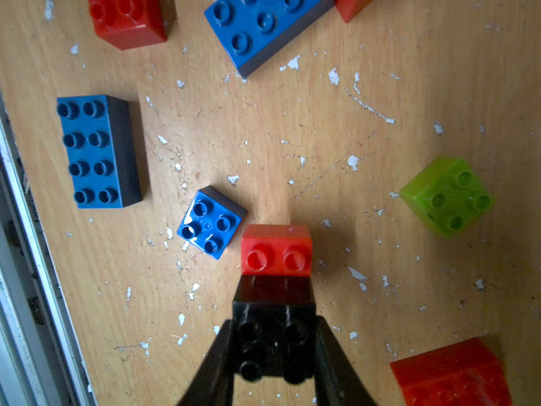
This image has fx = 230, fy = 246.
Prompt: depth of the surface at 55,45
Response: 14.2 cm

Prompt: I'd like to know which is nearer the camera: the surface at 41,83 or the surface at 78,293.
Response: the surface at 41,83

Prompt: What's the depth to the surface at 264,135?
Response: 14.4 cm

Prompt: Give me the direct distance from the surface at 78,293 to the surface at 340,98.
Response: 23.8 cm

Prompt: What is the distance between the surface at 41,83 and the surface at 216,208, measured point to point?
Response: 14.3 cm

Prompt: Depth reading at the surface at 216,208?
Response: 13.6 cm

